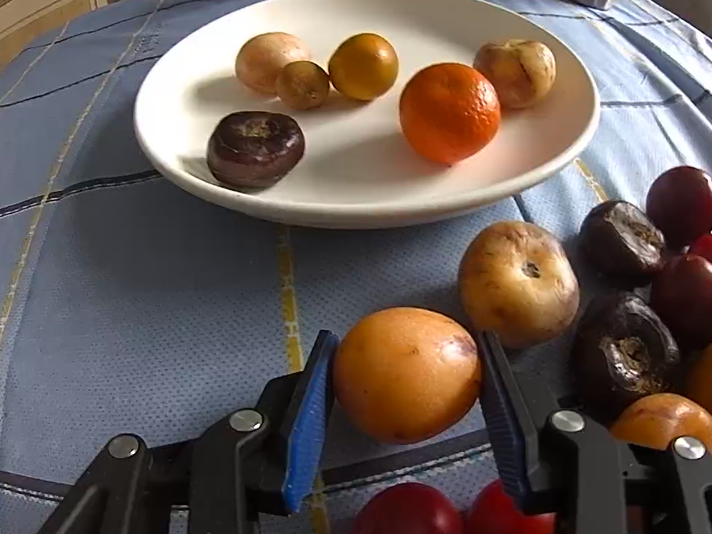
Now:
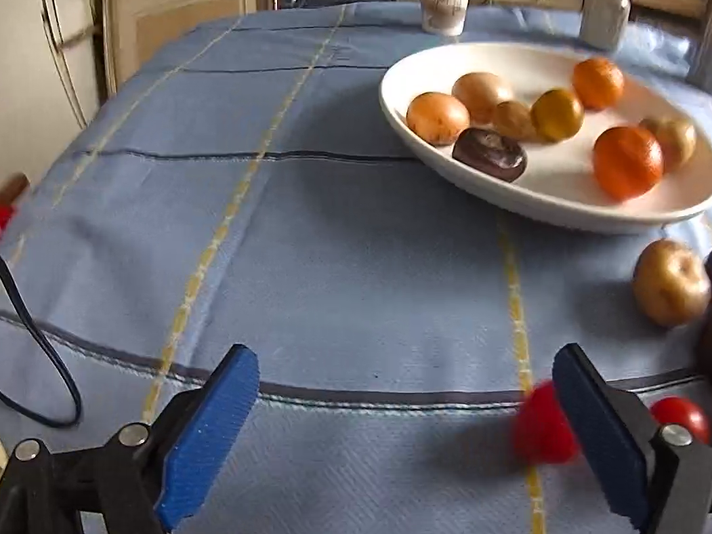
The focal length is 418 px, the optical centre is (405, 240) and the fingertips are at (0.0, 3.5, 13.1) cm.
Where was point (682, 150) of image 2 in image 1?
[536, 79]
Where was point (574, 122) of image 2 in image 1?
[384, 71]
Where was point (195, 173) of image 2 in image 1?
out of view
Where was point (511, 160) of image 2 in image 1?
[274, 148]
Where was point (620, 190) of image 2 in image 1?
[441, 153]
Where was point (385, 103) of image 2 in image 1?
[137, 105]
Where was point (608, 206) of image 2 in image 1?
[421, 183]
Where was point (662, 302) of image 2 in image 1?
[498, 323]
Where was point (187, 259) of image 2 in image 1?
out of view
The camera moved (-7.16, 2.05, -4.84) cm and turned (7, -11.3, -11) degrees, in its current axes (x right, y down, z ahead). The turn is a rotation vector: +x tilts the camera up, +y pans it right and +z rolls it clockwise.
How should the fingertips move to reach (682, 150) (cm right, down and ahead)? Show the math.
In image 1: (536, 79)
Lens distortion: too large to triangulate
Depth ≈ 23.5 cm
Right of the camera ≈ 19.0 cm
Down from the camera ≈ -6.2 cm
Offset = (right, down, depth) − fingertips = (19.0, -6.2, 23.5) − (0.0, 3.5, 13.1) = (19.0, -9.7, 10.4) cm
Between the fingers? no
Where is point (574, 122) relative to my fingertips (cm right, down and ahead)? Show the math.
In image 1: (384, 71)
Lens distortion: too large to triangulate
Depth ≈ 26.2 cm
Right of the camera ≈ 11.6 cm
Down from the camera ≈ -8.1 cm
Offset = (right, down, depth) − fingertips = (11.6, -8.1, 26.2) − (0.0, 3.5, 13.1) = (11.6, -11.6, 13.1) cm
Between the fingers? no
